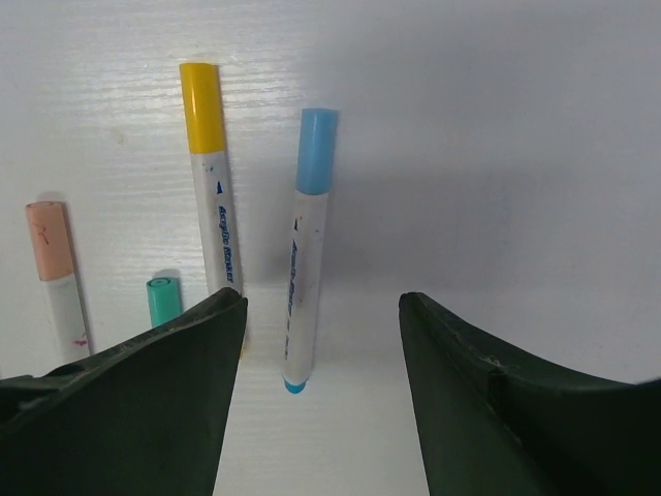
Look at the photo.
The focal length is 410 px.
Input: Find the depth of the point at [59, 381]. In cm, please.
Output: 5.9 centimeters.
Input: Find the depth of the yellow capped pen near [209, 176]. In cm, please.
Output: 15.1 centimeters.
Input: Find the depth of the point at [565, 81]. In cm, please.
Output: 14.8 centimeters.
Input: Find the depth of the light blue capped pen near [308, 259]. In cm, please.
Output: 16.8 centimeters.
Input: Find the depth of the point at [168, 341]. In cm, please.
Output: 8.9 centimeters.
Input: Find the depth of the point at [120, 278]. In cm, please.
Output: 17.5 centimeters.
